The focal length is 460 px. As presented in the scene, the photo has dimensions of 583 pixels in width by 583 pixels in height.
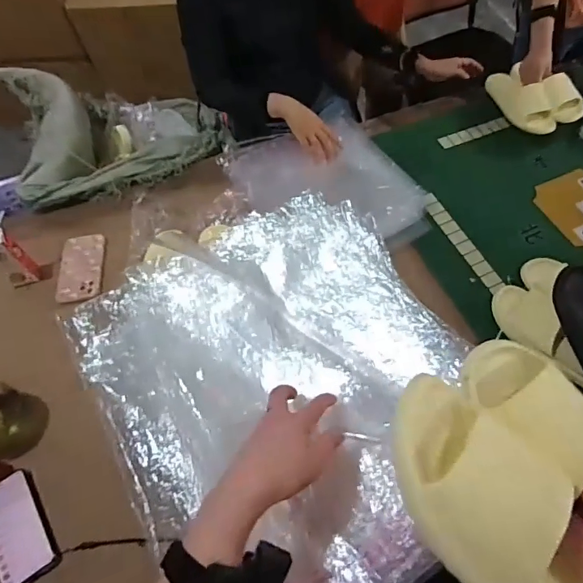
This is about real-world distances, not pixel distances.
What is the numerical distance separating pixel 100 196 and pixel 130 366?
28.50 inches

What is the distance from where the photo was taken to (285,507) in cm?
51.1

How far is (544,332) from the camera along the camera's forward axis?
2.713 ft

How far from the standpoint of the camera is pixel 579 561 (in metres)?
0.322

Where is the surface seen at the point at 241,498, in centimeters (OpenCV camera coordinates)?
(-3.8, 17.4, 41.3)

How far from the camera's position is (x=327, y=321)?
61.2 cm

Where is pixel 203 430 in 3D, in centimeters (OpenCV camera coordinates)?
(-9.0, 15.1, 53.7)

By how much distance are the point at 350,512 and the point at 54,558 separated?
51.8 centimetres

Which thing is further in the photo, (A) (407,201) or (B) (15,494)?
(A) (407,201)

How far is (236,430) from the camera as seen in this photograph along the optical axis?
558 millimetres

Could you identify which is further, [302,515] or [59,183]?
[59,183]

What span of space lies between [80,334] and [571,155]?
48.19 inches

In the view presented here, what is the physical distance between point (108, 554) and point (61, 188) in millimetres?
803

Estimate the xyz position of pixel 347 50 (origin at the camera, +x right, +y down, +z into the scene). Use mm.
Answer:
(179, -749, 1372)

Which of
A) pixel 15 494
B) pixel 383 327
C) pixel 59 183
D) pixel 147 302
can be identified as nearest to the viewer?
pixel 383 327

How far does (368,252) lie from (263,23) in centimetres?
83.7

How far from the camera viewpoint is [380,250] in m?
0.650

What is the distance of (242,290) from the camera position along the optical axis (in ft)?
2.133

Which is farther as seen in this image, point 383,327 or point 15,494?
point 15,494

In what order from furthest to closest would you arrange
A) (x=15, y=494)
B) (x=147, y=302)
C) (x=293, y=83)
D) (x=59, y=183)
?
(x=293, y=83) → (x=59, y=183) → (x=15, y=494) → (x=147, y=302)

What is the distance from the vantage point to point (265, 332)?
2.037 ft

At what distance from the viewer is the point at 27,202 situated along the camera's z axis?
1162 millimetres

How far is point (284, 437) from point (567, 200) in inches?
40.45
